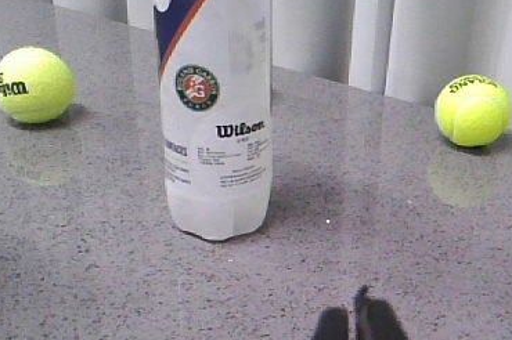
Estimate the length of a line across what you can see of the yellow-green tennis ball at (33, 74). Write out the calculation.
Physical size ≈ 6.5 cm
Opposite edges: (33, 47), (33, 122)
Size in pixels = 122 - 47 = 75 px
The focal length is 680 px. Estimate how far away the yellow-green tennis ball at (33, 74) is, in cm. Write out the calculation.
Distance = focal length * physical size / size in pixels = 680 * 6.5 / 75 = 58.9 cm
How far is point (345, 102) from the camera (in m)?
0.716
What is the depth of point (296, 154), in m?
0.600
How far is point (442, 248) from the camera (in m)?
0.486
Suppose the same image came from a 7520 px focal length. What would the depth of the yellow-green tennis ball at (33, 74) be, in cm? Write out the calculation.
Distance = focal length * physical size / size in pixels = 7520 * 6.5 / 75 = 651.7 cm
